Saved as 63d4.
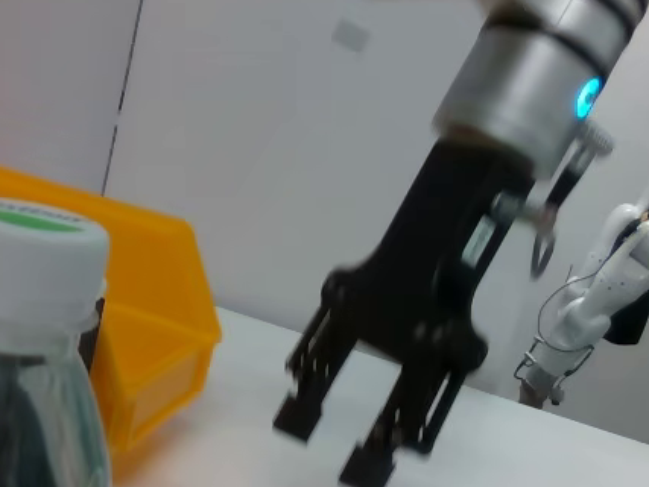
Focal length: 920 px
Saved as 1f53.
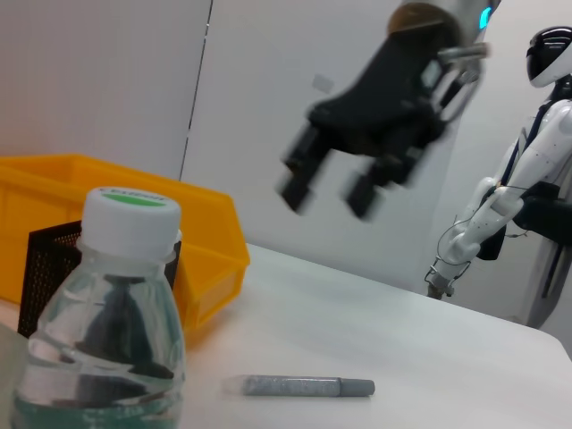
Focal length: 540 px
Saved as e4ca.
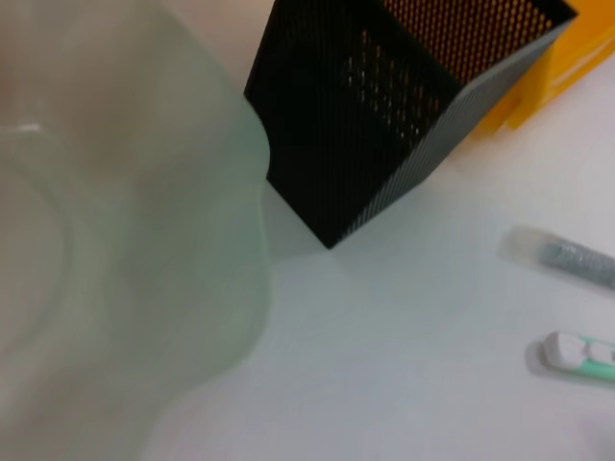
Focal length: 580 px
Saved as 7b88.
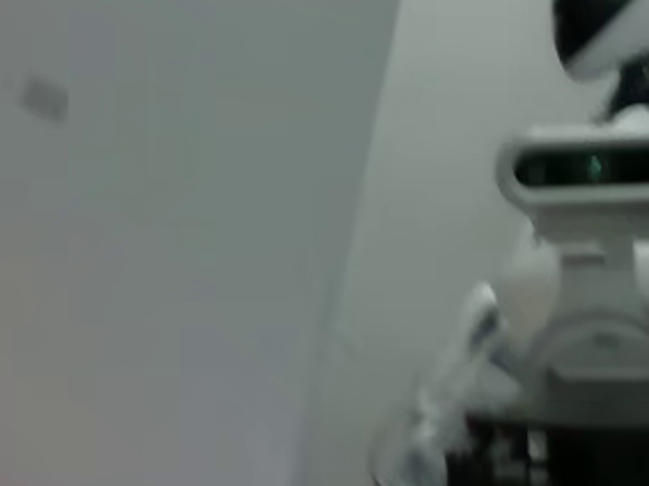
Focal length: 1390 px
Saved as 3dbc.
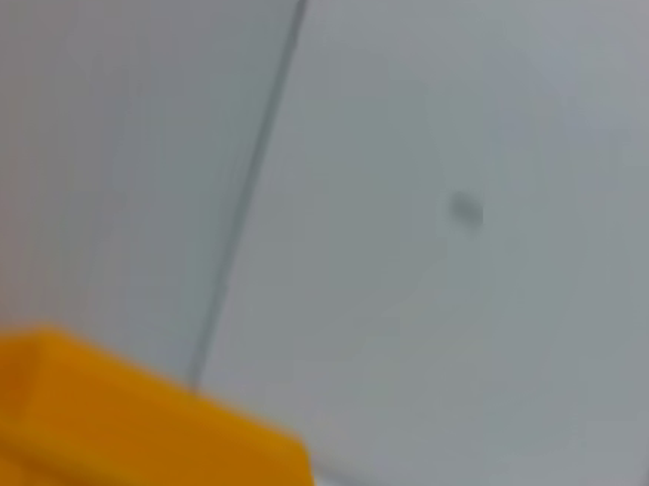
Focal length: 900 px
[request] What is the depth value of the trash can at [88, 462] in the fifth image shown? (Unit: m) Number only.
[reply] 0.397
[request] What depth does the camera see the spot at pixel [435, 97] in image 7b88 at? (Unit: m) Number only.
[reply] 2.488
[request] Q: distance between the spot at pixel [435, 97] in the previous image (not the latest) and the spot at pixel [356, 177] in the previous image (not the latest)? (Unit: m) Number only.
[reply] 1.669
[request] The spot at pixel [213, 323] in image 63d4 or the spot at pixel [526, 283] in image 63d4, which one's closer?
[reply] spot at pixel [213, 323] in image 63d4
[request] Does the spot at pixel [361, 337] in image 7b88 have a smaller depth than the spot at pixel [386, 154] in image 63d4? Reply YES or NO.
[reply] NO.
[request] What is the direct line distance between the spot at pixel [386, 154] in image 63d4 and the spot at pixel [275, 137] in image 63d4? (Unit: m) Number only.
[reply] 0.100
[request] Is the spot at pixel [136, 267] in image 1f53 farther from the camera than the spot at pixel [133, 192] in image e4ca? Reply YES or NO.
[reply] NO.
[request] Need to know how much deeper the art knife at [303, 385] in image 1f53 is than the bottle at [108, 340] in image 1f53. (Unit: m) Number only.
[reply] 0.251
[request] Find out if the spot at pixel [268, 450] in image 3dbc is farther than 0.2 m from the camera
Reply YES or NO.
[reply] YES.
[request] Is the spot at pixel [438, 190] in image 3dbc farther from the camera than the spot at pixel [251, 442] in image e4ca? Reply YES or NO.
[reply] YES.
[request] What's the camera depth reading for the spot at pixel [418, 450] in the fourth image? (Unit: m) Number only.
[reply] 1.972
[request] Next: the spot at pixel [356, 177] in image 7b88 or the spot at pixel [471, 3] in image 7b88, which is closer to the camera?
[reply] spot at pixel [356, 177] in image 7b88
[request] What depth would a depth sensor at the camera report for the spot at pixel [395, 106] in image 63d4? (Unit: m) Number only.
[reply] 0.802
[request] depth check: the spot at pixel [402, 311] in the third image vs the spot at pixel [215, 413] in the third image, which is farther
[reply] spot at pixel [402, 311] in the third image
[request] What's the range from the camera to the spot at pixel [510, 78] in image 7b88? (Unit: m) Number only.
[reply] 2.475
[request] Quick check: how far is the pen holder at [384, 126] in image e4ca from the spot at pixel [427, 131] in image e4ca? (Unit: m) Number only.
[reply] 0.016
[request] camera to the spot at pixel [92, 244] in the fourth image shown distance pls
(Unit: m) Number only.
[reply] 0.853
